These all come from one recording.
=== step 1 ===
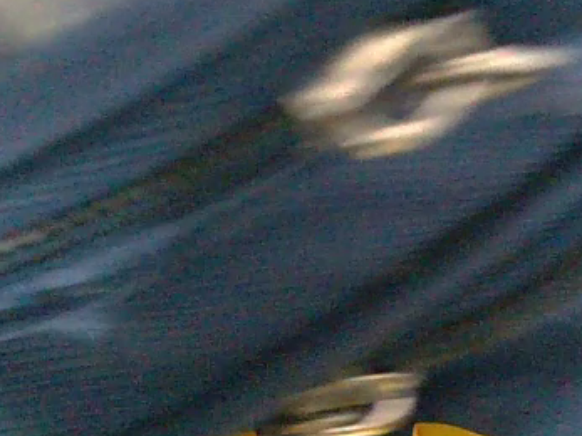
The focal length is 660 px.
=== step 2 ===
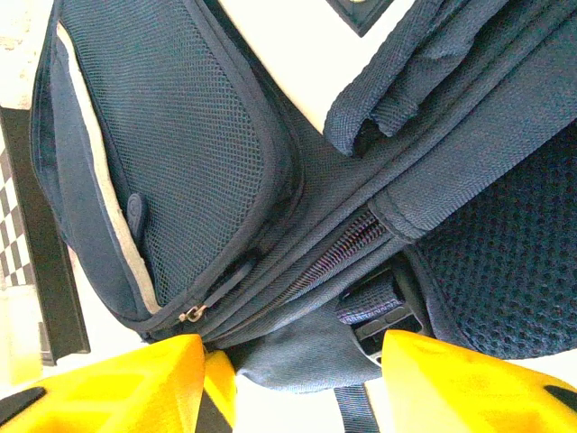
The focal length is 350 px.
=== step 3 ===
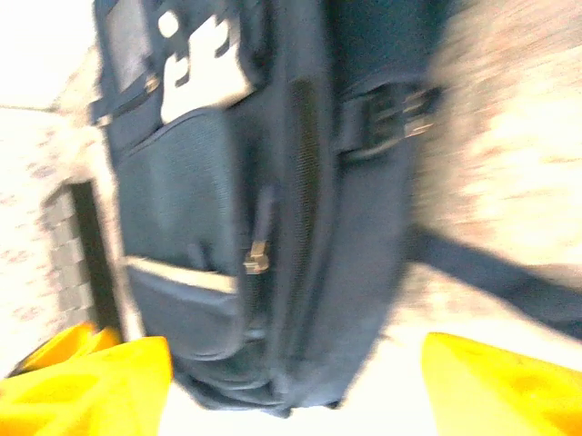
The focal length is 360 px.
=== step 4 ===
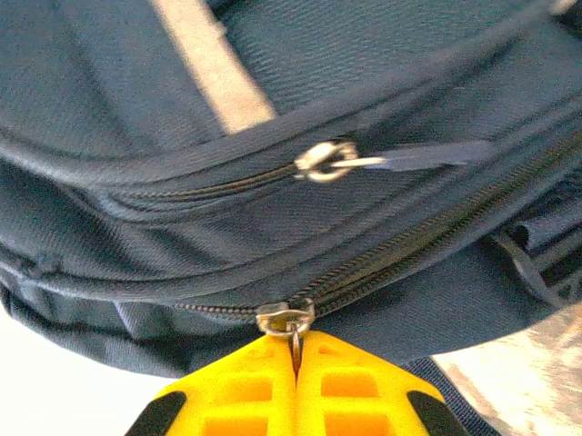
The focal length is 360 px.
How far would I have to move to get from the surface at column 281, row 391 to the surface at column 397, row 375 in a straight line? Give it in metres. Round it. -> 0.02 m.
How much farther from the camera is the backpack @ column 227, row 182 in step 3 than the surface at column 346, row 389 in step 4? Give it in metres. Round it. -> 0.15 m.
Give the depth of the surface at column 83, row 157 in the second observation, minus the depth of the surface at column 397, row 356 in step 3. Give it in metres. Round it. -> -0.05 m.
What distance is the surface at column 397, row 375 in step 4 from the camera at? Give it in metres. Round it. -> 0.07 m.
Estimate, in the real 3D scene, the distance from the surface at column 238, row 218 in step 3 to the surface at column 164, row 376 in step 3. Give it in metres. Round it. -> 0.14 m.
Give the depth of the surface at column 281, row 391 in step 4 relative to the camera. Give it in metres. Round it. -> 0.06 m.
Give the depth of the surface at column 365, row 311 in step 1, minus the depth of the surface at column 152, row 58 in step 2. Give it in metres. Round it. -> -0.08 m.
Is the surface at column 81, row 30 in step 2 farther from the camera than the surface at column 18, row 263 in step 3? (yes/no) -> No.
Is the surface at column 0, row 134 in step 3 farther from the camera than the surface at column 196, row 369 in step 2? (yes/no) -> Yes.
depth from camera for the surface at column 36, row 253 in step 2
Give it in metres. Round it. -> 0.46 m.
